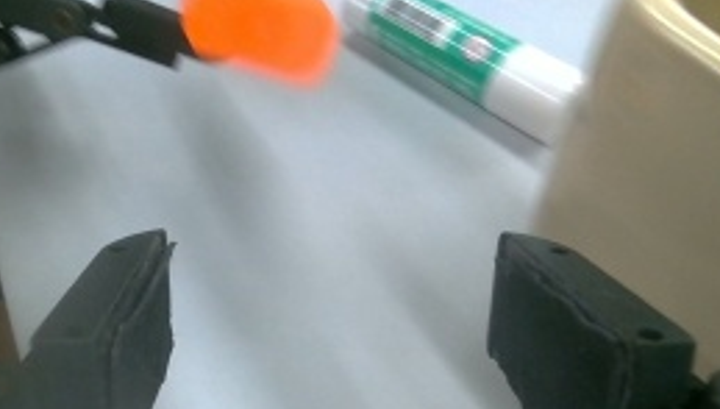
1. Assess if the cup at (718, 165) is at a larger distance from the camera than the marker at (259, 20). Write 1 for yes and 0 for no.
0
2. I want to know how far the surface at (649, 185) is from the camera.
Its depth is about 11.9 cm.
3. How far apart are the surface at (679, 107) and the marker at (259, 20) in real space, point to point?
Around 8.5 cm, point to point.
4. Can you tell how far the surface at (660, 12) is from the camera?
10.3 cm, roughly.
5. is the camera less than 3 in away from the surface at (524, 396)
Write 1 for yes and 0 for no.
0
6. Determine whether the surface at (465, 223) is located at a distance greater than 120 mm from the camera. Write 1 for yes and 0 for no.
1
